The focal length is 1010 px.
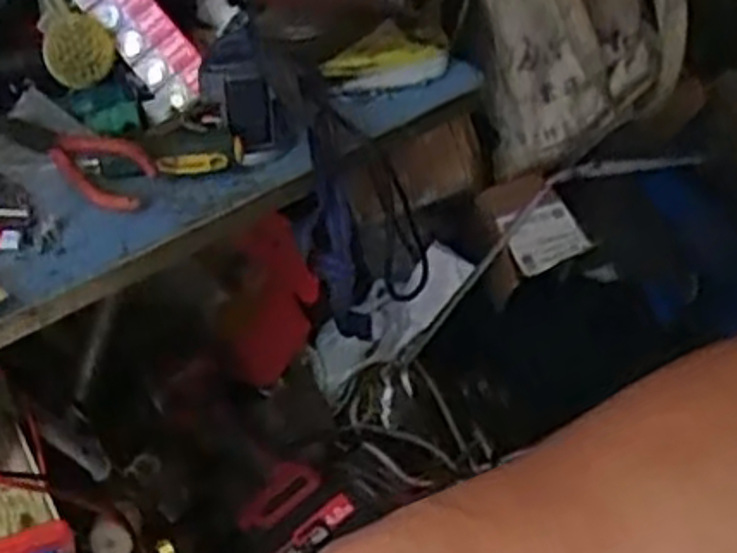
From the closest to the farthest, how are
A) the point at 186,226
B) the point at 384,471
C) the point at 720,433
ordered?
the point at 720,433
the point at 186,226
the point at 384,471

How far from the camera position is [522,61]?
1139 millimetres

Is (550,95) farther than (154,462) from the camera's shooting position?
Yes

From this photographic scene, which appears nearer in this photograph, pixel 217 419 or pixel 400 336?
pixel 217 419

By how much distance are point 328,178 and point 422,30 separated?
169 mm

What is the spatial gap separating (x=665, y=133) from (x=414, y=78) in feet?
1.57

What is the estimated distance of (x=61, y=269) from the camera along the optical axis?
0.66 m

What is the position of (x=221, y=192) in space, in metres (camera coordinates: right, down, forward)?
(-0.108, -0.062, 0.738)

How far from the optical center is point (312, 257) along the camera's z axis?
2.662 ft

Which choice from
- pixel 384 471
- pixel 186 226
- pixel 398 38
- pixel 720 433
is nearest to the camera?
pixel 720 433

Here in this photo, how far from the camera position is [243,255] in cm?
102.0

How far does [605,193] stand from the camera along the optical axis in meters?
1.21

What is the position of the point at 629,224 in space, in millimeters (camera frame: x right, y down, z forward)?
(292, -57, 1220)

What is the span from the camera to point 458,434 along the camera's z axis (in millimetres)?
1058

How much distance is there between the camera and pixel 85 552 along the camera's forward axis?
0.76 metres

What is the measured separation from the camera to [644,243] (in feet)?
4.03

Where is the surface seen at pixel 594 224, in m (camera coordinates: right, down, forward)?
(0.249, -0.056, 1.195)

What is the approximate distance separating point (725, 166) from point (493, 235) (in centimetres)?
34.3

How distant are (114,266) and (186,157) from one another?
0.358 ft

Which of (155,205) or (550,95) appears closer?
(155,205)

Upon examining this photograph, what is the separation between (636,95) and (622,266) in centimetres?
18.9

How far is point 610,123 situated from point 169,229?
0.64 metres

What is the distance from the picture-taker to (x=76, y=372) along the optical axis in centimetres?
91.3
